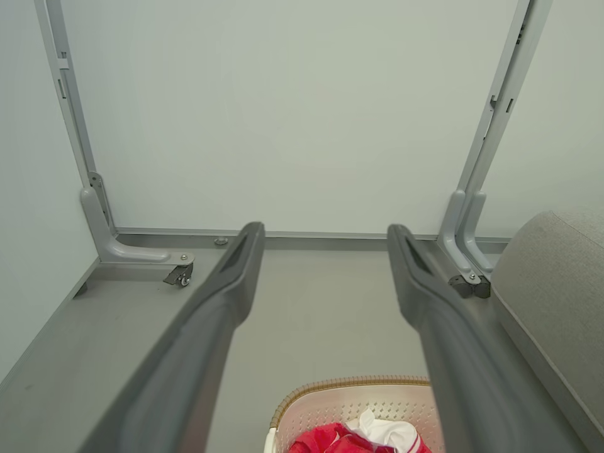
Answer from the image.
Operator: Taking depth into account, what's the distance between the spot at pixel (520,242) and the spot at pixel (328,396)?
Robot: About 502 millimetres.
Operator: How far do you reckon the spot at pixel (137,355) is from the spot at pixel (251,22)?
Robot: About 709 millimetres.
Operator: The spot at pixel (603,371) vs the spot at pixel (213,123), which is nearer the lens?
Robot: The spot at pixel (603,371).
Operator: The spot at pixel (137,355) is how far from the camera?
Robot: About 626 millimetres.
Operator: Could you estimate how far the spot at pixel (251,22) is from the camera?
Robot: About 616 millimetres.
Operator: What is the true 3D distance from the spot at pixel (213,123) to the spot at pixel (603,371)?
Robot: About 853 millimetres.
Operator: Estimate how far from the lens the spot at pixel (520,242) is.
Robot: About 626 millimetres.
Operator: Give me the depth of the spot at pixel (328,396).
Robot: About 456 millimetres.
